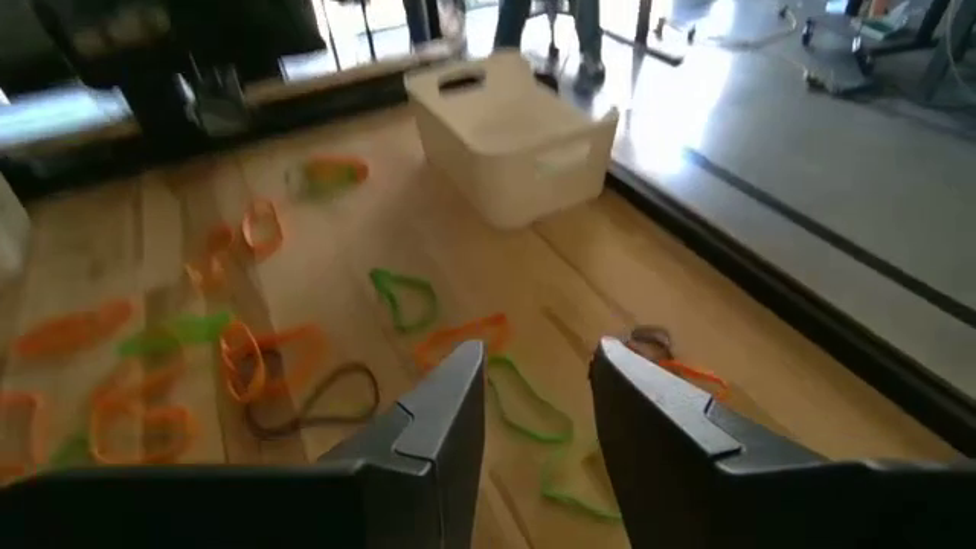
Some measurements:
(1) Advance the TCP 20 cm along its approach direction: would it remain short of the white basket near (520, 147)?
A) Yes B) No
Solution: A)
